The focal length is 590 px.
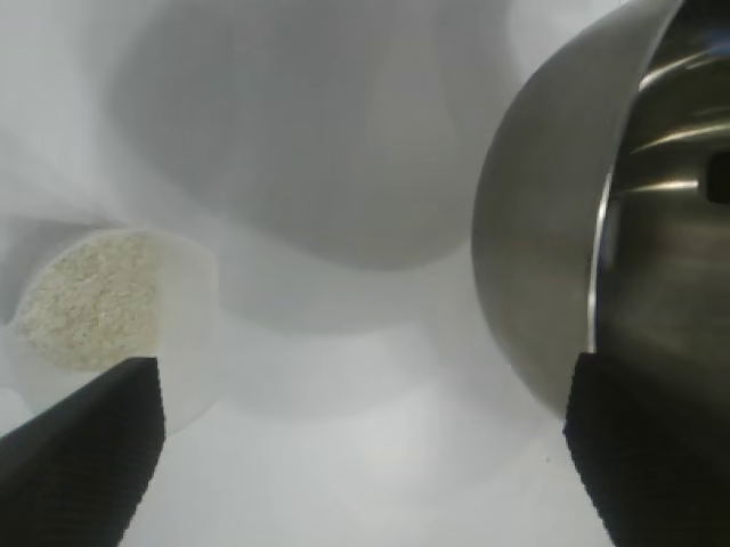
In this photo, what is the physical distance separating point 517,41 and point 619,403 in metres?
0.34

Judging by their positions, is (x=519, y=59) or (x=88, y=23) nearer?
(x=88, y=23)

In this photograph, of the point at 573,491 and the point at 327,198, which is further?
the point at 573,491

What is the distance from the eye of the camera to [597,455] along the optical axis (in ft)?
0.37

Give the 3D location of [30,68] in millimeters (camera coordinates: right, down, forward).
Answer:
(-141, -78, 246)

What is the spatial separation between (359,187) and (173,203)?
0.343ft

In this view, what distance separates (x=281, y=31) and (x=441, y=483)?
0.980ft

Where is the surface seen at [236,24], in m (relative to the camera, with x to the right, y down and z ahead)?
(-0.067, -0.116, 0.292)

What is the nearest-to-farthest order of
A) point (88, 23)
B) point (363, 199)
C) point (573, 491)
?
point (88, 23), point (363, 199), point (573, 491)

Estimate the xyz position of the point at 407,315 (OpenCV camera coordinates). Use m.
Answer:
(0.022, 0.035, 0.365)

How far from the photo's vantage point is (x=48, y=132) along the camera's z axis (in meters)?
0.25

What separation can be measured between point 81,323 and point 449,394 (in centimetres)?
23.1

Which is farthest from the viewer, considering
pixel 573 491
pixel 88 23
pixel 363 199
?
pixel 573 491

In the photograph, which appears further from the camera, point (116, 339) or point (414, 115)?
point (414, 115)

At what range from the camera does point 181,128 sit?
0.28 meters

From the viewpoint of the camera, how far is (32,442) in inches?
3.37

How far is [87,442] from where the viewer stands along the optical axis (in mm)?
94

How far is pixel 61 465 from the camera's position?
8.6cm

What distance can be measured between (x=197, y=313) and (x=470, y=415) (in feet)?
0.68

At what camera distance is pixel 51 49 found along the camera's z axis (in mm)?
249

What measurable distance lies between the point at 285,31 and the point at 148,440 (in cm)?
24.5

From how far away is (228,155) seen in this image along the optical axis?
0.29 meters

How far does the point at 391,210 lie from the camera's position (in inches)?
13.81
